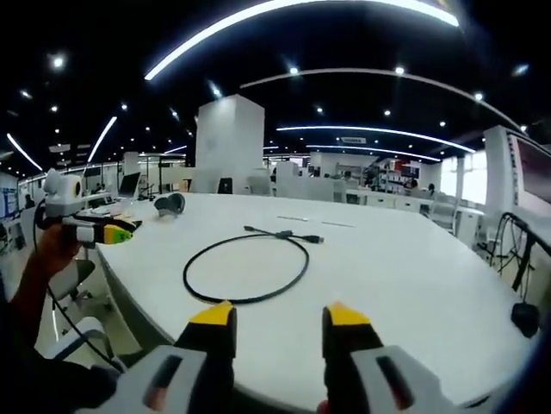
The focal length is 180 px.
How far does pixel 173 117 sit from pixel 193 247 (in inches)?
188.03

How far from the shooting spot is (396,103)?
2709 millimetres

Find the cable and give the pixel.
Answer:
(282, 235)

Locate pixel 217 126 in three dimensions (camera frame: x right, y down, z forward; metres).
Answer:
(-1.130, -1.745, 2.978)

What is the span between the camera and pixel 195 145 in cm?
339.2

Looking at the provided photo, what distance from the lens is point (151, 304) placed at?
180 millimetres

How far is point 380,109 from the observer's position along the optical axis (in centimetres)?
324.6

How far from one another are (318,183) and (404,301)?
4.042 ft

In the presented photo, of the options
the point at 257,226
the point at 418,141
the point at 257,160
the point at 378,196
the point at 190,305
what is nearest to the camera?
the point at 190,305

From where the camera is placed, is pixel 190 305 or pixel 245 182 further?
pixel 245 182

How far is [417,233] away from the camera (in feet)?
1.676

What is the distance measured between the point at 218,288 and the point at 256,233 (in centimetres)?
27.2

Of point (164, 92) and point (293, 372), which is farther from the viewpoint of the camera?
point (164, 92)

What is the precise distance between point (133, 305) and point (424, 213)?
9.885 feet

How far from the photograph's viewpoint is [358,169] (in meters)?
5.554

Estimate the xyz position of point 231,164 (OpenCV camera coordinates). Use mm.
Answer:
(-807, -953, 3008)

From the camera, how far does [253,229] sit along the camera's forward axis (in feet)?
1.704

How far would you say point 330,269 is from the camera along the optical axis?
1.010 ft
